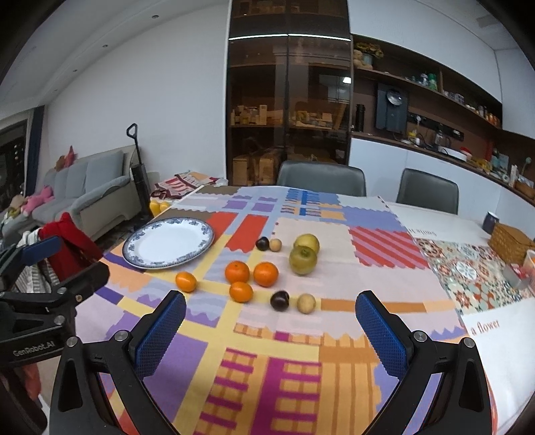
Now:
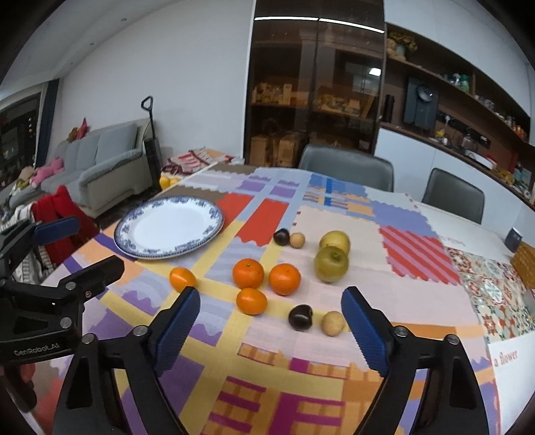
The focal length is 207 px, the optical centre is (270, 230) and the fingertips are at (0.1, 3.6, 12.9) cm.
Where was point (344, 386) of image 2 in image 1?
[320, 351]
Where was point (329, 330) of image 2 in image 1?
[303, 309]
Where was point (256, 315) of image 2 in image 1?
[245, 302]
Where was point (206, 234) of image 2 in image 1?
[201, 246]
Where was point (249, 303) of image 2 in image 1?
[239, 292]
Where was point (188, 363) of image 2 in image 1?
[195, 342]
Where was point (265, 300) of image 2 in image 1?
[251, 291]
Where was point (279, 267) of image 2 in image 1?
[260, 265]
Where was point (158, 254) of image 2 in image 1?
[163, 264]
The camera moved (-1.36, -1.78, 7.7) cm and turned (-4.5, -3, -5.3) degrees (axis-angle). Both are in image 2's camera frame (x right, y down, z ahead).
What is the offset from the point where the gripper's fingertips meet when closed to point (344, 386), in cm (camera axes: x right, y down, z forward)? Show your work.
In image 1: (320, 351)
Lens distortion: too large to triangulate
Depth: about 15.4 cm
Right of the camera: about 7.4 cm
Down from the camera: about 15.7 cm
From the fingertips = (right, down, depth) - fingertips = (7.4, 15.7, 15.4) - (0.1, 3.6, 12.9) = (7.3, 12.1, 2.5) cm
Is that point where the fingertips would close? no
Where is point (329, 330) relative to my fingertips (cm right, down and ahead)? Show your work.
In image 1: (303, 309)
Lens distortion: too large to triangulate
Depth: about 20.2 cm
Right of the camera: about 6.4 cm
Down from the camera: about 11.0 cm
From the fingertips = (right, down, depth) - fingertips = (6.4, 11.0, 20.2) - (0.1, 3.6, 12.9) = (6.3, 7.4, 7.3) cm
Is that point where the fingertips would close? no
